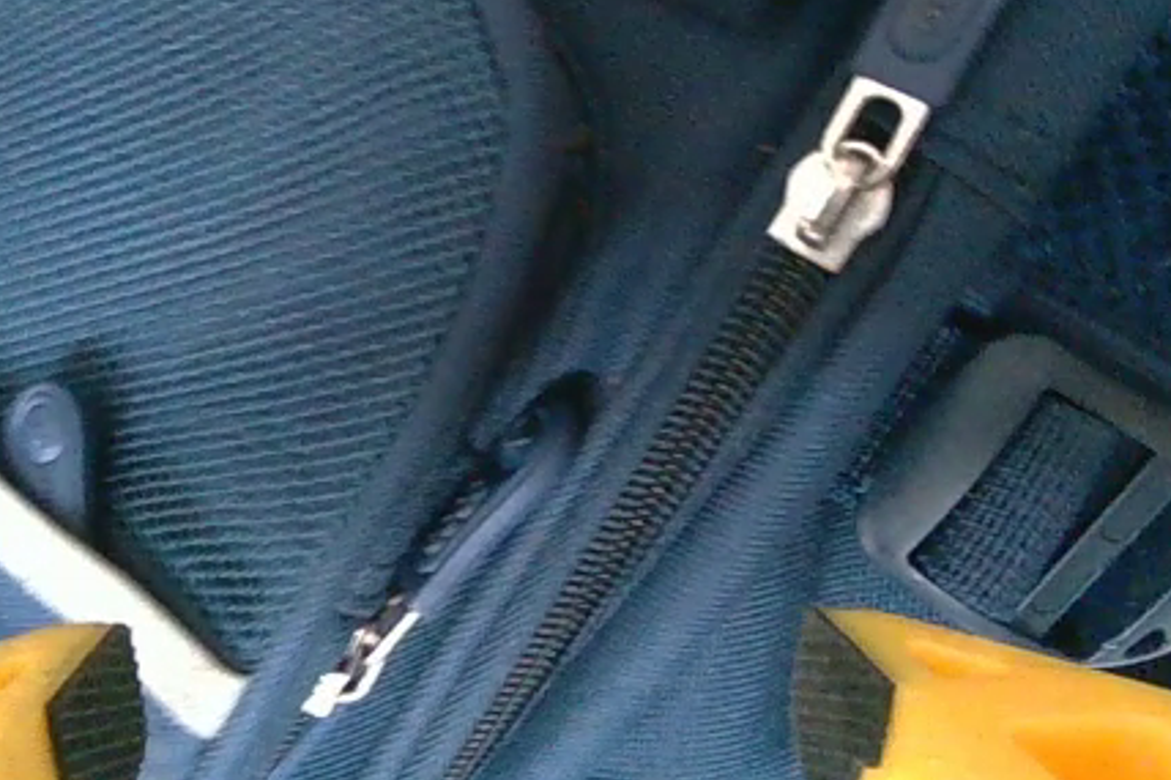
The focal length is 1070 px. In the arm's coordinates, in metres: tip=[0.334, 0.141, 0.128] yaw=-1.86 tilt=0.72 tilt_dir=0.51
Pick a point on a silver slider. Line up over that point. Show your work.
Silver slider: pixel (849, 184)
Where the gripper would land: (605, 590)
Gap right in the image: about 0.028 m
Gap up in the image: about 0.043 m
Image right, in the arm's axes = (cos(yaw), sin(yaw)) = (cos(-1.86), sin(-1.86)) = (-0.285, -0.958)
Image up, in the arm's axes = (-sin(yaw), cos(yaw)) = (0.958, -0.285)
Move = gap right * image right + gap up * image up = 0.028 * (-0.285, -0.958) + 0.043 * (0.958, -0.285) = (0.033, -0.039) m
Target = tip + move = (0.334, 0.141) + (0.033, -0.039) = (0.367, 0.102) m
Distance to move = sqrt(0.033^2 + (-0.039)^2) = 0.051 m
Lined up to begin with (within 0.02 m)? 0.051 >= 0.02, so no
